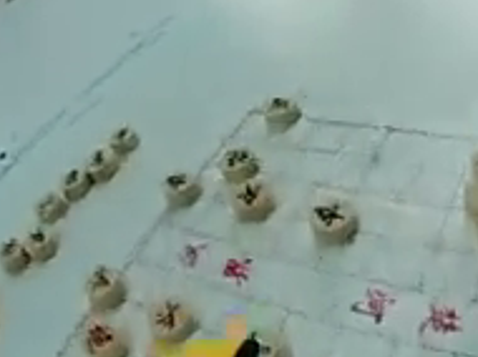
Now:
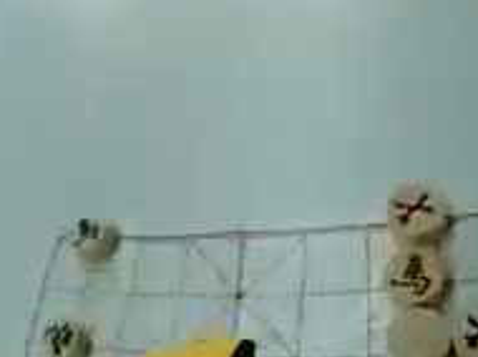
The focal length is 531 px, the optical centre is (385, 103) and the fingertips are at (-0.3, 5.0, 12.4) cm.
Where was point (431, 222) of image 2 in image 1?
out of view
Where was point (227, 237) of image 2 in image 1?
[376, 128]
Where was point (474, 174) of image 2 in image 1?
out of view
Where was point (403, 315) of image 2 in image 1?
out of view
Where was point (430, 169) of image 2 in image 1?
out of view
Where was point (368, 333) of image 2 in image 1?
[453, 195]
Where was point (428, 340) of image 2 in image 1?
out of view
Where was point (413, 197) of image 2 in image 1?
out of view
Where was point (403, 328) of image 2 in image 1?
[476, 189]
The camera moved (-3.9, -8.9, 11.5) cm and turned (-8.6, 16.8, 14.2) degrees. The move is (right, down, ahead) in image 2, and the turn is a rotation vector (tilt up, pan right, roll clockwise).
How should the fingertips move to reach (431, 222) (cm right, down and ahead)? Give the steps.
Same point in image 1: out of view, so can't triangulate
Depth by eye ≈ 22.7 cm
Right of the camera = (x - centre x) * depth / focal length = (431 - 385) * 22.7 / 531 = 2.0 cm
Down from the camera = (y - centre y) * depth / focal length = (222 - 103) * 22.7 / 531 = 5.1 cm
Offset = (right, down, depth) - fingertips = (2.0, 5.1, 22.7) - (-0.3, 5.0, 12.4) = (2.3, 0.1, 10.3) cm
Between the fingers? no
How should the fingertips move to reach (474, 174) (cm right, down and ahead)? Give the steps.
Same point in image 1: out of view, so can't triangulate
Depth by eye ≈ 25.5 cm
Right of the camera = (x - centre x) * depth / focal length = (474 - 385) * 25.5 / 531 = 4.3 cm
Down from the camera = (y - centre y) * depth / focal length = (174 - 103) * 25.5 / 531 = 3.4 cm
Offset = (right, down, depth) - fingertips = (4.3, 3.4, 25.5) - (-0.3, 5.0, 12.4) = (4.6, -1.6, 13.1) cm
Between the fingers? no
